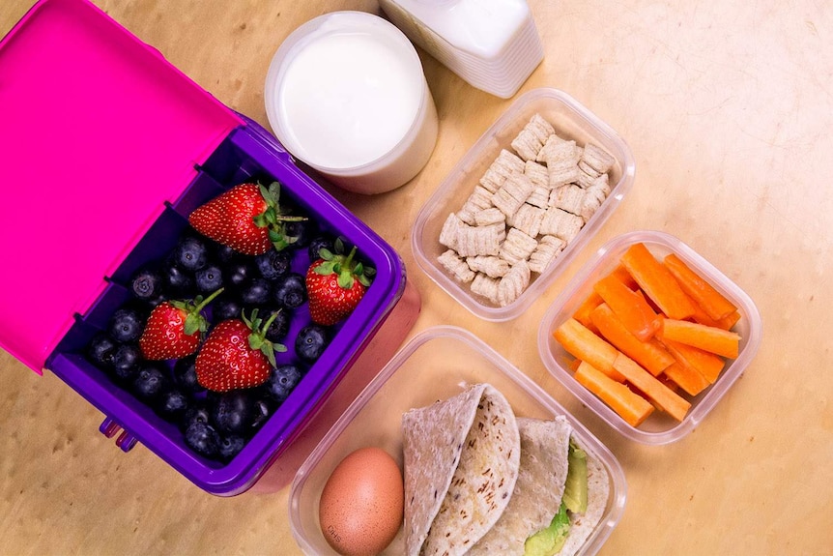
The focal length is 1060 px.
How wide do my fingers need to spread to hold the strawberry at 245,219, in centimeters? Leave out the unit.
3.5
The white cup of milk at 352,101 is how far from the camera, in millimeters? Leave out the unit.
554
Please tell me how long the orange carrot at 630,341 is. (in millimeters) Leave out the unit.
47
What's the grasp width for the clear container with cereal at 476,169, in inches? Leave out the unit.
3.2
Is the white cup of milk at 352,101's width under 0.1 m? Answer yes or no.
Yes
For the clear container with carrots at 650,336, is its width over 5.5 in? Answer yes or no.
No
